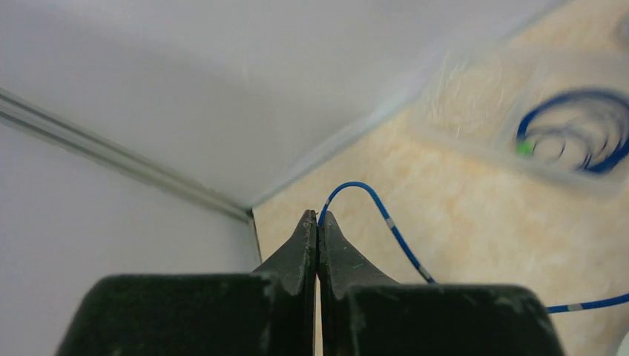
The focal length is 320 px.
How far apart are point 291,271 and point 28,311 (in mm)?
427

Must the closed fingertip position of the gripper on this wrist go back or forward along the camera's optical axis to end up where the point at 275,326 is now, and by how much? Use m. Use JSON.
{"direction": "back", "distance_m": 0.113}

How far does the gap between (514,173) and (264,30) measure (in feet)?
1.38

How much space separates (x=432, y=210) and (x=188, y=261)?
0.43 metres

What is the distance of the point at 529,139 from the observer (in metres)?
0.46

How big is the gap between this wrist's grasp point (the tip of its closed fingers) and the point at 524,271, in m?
0.38

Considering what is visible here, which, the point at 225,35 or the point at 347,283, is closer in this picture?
the point at 347,283

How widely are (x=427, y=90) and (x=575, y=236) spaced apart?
329mm

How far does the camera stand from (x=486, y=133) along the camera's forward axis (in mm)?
503

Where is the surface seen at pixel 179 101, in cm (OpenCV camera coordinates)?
(-22.7, -12.3, 51.8)

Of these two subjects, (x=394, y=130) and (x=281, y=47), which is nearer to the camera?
(x=281, y=47)

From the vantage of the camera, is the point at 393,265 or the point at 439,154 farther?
the point at 439,154

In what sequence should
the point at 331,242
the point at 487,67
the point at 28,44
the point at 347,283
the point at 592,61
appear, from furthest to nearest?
the point at 487,67
the point at 592,61
the point at 28,44
the point at 331,242
the point at 347,283

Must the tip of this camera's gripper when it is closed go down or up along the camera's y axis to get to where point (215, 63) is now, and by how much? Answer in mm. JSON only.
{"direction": "up", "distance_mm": 194}

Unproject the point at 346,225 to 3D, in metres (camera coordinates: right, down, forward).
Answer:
(0.048, 0.087, 0.583)

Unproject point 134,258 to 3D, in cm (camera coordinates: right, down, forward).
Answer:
(-28.2, 12.2, 48.4)

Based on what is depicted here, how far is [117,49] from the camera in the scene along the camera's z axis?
43.4cm

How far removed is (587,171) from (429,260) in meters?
0.23

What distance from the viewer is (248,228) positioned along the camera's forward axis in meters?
0.74

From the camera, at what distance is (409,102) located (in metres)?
0.61

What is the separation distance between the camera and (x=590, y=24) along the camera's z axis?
49.2 cm

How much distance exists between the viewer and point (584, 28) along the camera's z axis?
49.5 cm

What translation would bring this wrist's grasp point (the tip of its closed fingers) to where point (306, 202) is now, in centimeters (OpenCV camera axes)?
(-2.6, 3.1, 50.5)

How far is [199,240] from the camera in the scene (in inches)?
24.20

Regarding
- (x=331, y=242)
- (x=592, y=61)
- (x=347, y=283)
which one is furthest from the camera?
(x=592, y=61)

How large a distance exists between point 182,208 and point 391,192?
0.40m

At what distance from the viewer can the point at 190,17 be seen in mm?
430
